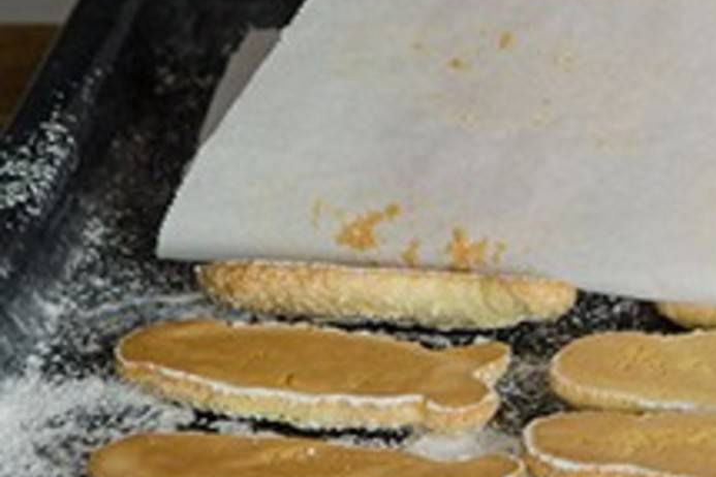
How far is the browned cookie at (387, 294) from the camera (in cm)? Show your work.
Edges: (194, 275), (575, 306)
Physical span ≈ 10.1 cm
Apparent span = √((575 - 194)² + (306 - 275)²) = 382 px
Focal length ≈ 4260 px
Depth = focal length × physical span / apparent span = 4260 × 10.1 / 382 = 112.6 cm
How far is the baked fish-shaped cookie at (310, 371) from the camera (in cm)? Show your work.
Edges: (115, 359), (499, 396)
Physical span ≈ 9.9 cm
Apparent span = √((499 - 115)² + (396 - 359)²) = 386 px
Depth = focal length × physical span / apparent span = 4260 × 9.9 / 386 = 109.3 cm
